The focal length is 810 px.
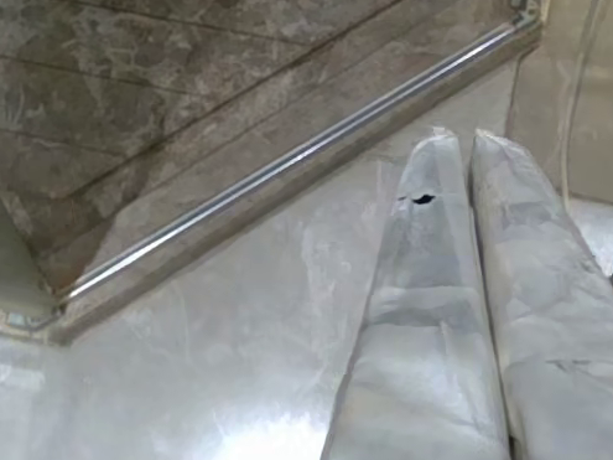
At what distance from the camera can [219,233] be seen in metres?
0.763

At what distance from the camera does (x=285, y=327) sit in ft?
2.476

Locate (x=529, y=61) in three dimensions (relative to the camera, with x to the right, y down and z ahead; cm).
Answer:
(22.7, -17.2, 79.2)

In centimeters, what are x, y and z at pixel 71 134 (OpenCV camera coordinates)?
(-22.4, -9.3, 79.7)

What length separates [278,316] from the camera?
75.7 cm

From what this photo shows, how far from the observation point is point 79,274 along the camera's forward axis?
0.751m

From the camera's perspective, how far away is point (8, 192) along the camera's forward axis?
788mm

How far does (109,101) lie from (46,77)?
0.068 m

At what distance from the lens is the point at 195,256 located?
770 millimetres

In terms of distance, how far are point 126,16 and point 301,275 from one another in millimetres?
318

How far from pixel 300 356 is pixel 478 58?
1.092ft

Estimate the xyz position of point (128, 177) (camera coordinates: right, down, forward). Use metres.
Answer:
(-0.167, -0.050, 0.783)

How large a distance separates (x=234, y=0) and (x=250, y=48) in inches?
2.23

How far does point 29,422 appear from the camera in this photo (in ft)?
2.486

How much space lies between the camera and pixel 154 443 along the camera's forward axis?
0.742 m

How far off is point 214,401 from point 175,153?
9.29 inches

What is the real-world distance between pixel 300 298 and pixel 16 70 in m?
0.360

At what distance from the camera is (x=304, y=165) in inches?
29.95
